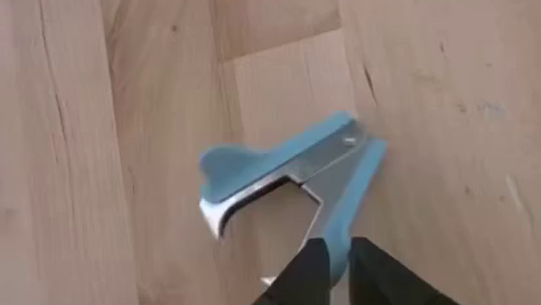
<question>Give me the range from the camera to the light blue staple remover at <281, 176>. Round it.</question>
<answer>Looks like 14 centimetres.</answer>
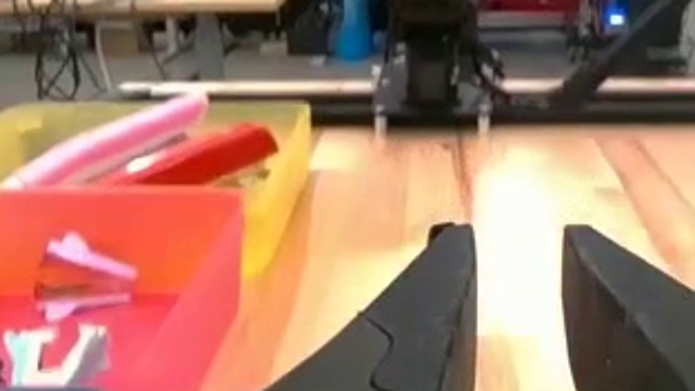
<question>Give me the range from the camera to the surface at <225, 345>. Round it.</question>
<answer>Looks like 43 centimetres.</answer>
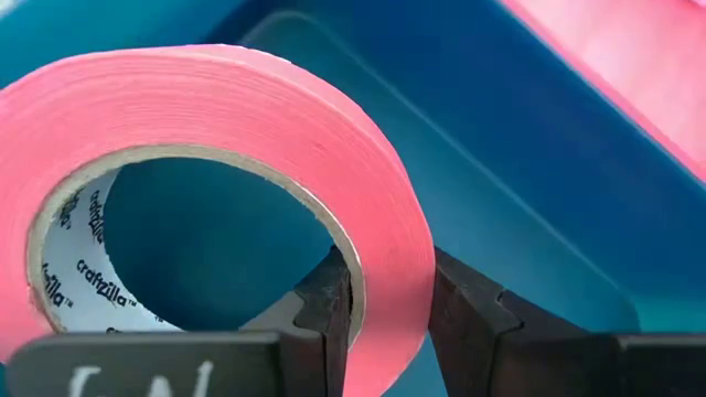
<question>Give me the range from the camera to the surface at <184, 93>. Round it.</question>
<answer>Looks like 7 centimetres.</answer>
